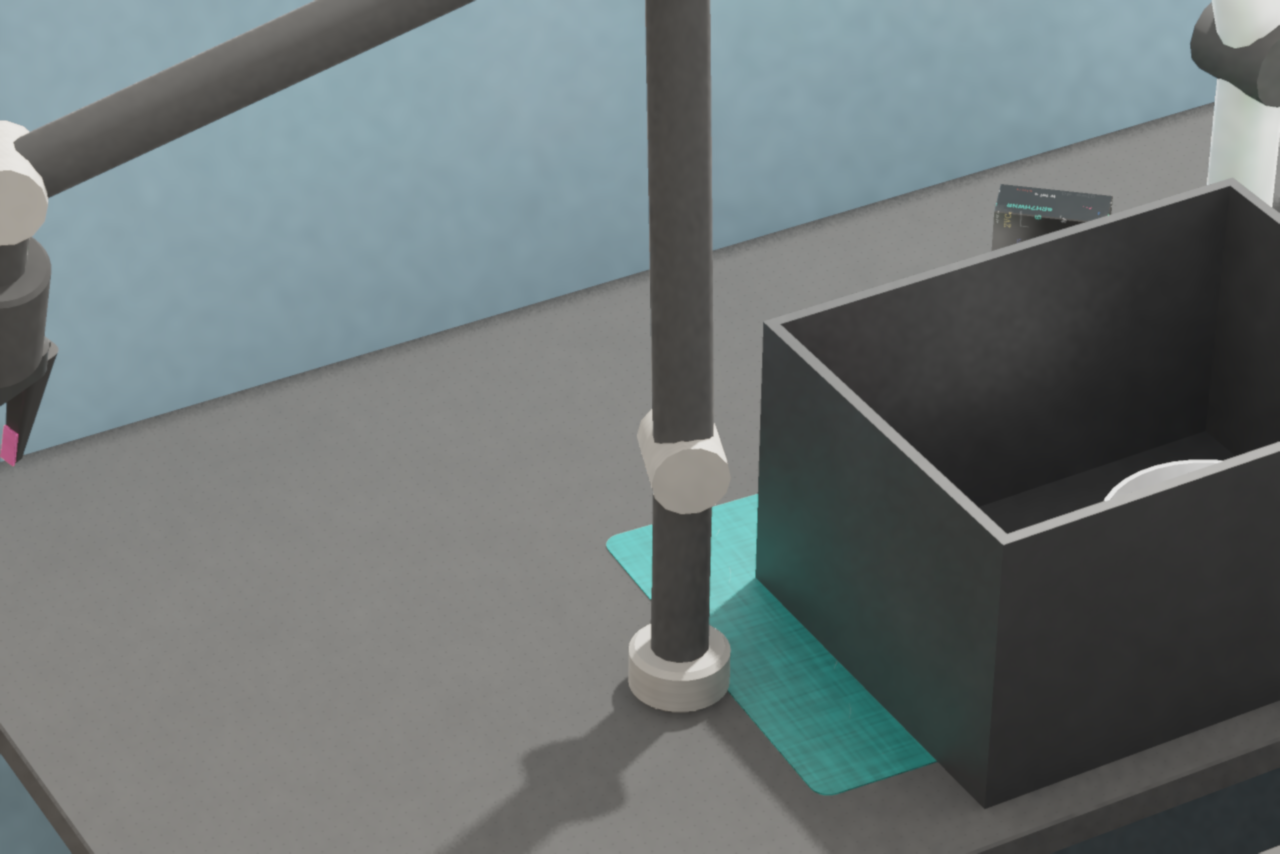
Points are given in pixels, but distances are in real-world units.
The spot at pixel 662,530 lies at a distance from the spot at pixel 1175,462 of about 0.4 m.
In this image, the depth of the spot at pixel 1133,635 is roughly 3.0 m.
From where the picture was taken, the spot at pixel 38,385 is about 2.9 m away.
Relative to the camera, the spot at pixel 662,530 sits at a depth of 3.0 m.
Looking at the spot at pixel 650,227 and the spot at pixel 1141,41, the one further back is the spot at pixel 1141,41.
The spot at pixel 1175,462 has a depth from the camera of 3.2 m.
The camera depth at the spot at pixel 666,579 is 3.0 m.
